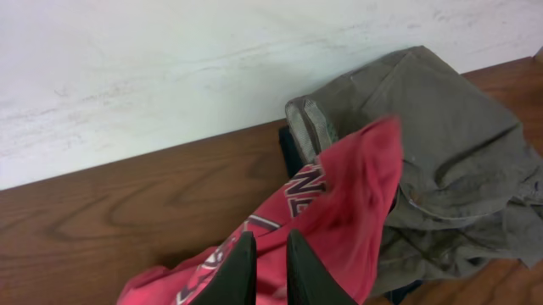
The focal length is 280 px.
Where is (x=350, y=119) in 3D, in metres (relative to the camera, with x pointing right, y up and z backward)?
(0.103, 0.039, -0.346)

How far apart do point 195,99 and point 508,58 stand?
0.565 m

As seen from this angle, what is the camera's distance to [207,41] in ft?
1.135

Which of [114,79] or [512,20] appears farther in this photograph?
[512,20]

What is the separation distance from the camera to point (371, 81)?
0.351 m

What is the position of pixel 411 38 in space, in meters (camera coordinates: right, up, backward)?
(0.215, 0.171, -0.413)

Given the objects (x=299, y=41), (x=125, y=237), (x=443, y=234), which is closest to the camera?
(x=443, y=234)

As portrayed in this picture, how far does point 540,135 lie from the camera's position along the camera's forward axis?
1.381 ft

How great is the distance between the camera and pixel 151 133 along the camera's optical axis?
45.6 centimetres

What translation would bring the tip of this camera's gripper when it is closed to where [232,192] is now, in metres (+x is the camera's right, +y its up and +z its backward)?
(-0.057, -0.030, -0.337)

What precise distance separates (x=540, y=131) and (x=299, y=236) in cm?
53.6

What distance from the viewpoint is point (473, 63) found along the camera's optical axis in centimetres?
49.2

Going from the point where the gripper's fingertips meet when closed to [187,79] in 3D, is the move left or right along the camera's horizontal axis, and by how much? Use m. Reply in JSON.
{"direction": "left", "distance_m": 0.113}

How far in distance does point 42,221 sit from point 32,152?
114mm

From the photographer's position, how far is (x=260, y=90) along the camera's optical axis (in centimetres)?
43.3

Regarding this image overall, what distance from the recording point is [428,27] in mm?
404

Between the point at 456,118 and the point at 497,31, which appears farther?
the point at 497,31

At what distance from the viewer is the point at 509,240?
26.5cm

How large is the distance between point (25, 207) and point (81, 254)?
0.158m

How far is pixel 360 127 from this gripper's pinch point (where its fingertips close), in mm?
283

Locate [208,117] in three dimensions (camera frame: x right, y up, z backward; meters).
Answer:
(-0.100, 0.056, -0.456)

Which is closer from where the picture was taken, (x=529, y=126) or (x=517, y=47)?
(x=529, y=126)

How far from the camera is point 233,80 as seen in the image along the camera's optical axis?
1.333 ft

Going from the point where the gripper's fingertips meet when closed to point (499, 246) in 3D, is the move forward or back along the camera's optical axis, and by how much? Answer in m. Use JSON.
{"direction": "forward", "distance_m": 0.166}

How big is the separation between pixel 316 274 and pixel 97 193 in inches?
19.62

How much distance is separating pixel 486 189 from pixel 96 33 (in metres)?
0.460

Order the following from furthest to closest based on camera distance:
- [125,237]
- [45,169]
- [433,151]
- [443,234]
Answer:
[45,169] > [125,237] > [433,151] > [443,234]
